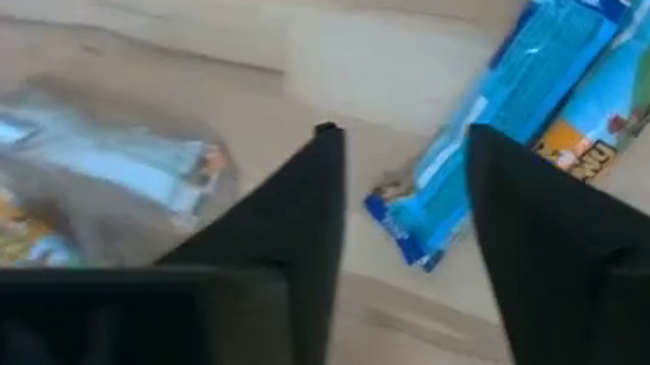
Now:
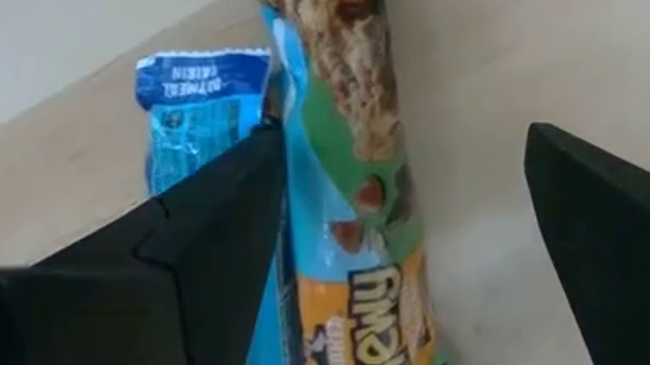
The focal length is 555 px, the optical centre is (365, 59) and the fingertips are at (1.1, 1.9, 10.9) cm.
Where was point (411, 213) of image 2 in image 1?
[639, 135]
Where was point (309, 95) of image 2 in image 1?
out of view
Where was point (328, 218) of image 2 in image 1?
[616, 111]
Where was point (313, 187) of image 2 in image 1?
[611, 88]
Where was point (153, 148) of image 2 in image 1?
[541, 9]
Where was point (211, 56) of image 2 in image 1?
out of view
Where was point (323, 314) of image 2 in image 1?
[563, 146]
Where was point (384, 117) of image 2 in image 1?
out of view
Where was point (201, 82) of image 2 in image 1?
out of view
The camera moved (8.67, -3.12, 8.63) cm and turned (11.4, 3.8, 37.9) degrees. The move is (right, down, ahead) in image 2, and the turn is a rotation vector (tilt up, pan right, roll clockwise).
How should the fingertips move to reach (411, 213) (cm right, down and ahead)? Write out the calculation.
In image 1: (639, 135)
Lens distortion: small
With the camera's turn undone = (639, 135) rotated by (-11.4, -3.8, -37.9) degrees = (624, 66)
Shift in x = 624 - 411 = 213 px
Pixels from centre = 624 - 365 = 259 px
Depth = (focal length × move right - pixels from centre × move ahead) / shift = (555 × 8.67 - 259 × 8.63) / 213 = (4811.85 - 2235.17) / 213 = 2576.68 / 213 = 12.1 cm
Right of the camera = (x - centre x) × depth / focal length = (411 - 365) × 12.1 / 555 = 1.0 cm
Down from the camera = (y - centre y) × depth / focal length = (213 - 59) × 12.1 / 555 = 3.4 cm
Offset = (right, down, depth) - fingertips = (1.0, 3.4, 12.1) - (1.1, 1.9, 10.9) = (-0.1, 1.5, 1.2) cm
Would closing now pinch that exact spot? no
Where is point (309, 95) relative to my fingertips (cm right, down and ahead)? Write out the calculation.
In image 1: out of view, so can't triangulate
Estimated depth ≈ 11.0 cm
Right of the camera = (x - centre x) × depth / focal length = (309 - 365) × 11.0 / 555 = -1.1 cm
Down from the camera = (y - centre y) × depth / focal length = (95 - 59) × 11.0 / 555 = 0.7 cm
Offset = (right, down, depth) - fingertips = (-1.1, 0.7, 11.0) - (1.1, 1.9, 10.9) = (-2.2, -1.2, 0.1) cm
Would closing now pinch that exact spot? maybe
